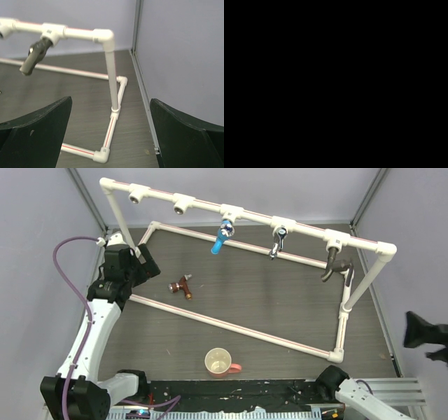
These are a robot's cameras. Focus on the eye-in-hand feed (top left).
the corner post at 112,77 z-depth - 0.415 m
the surface at 159,51 observed depth - 0.541 m
camera depth of the dark faucet at 33,57 - 0.241 m
distance the surface at 159,51 to the dark faucet at 33,57 - 0.451 m
the surface at 23,101 distance to camera - 0.672 m
the surface at 163,113 distance from the corner post at 112,77 - 0.312 m
the surface at 163,113 camera range - 0.109 m
the surface at 23,101 ↔ the surface at 20,73 distance - 0.217 m
